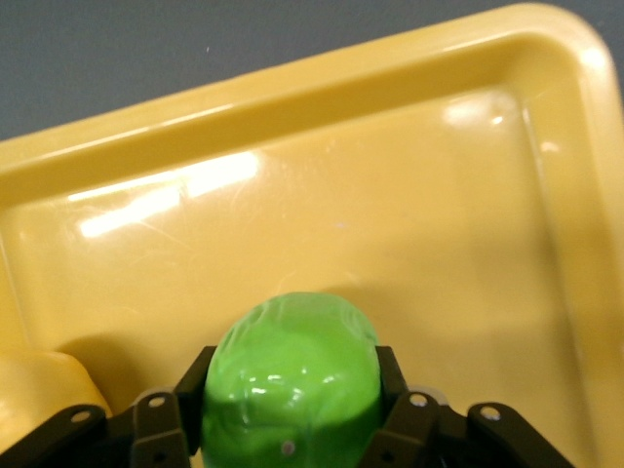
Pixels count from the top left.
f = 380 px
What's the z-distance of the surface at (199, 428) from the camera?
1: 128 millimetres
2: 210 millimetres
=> 1
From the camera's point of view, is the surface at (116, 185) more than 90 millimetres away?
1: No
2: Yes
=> 2
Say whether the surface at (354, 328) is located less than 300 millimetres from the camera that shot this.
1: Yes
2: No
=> 1
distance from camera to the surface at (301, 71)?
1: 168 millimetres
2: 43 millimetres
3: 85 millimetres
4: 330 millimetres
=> 1
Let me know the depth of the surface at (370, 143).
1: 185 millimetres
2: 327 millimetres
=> 1
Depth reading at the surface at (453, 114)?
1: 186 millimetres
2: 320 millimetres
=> 1
